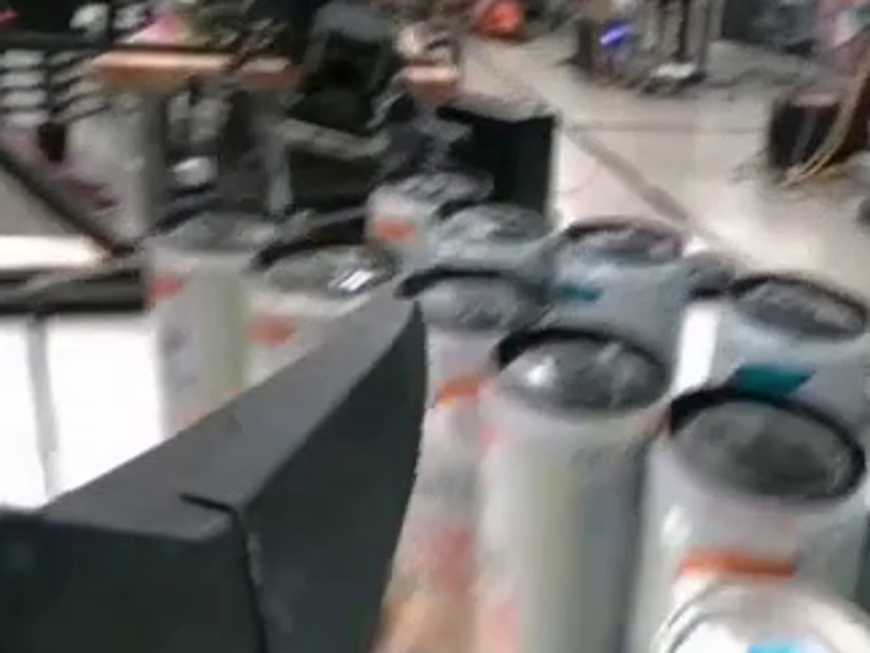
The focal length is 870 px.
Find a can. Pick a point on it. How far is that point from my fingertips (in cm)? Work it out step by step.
Where the fingertips would meet: pixel (646, 347), depth ≈ 10.9 cm
Can: pixel (573, 401), depth ≈ 23.2 cm
Ahead = object depth - fingertip depth = 23.2 - 10.9 = 12.3 cm
Right of the fingertips ≈ -0.8 cm
Down from the fingertips ≈ 3.6 cm
Distance = sqrt(ahead^2 + right^2 + down^2) = sqrt(12.3^2 + (-0.8)^2 + 3.6^2) = 12.8 cm
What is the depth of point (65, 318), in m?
0.677
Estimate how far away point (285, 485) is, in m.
0.065
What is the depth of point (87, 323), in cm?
67.0
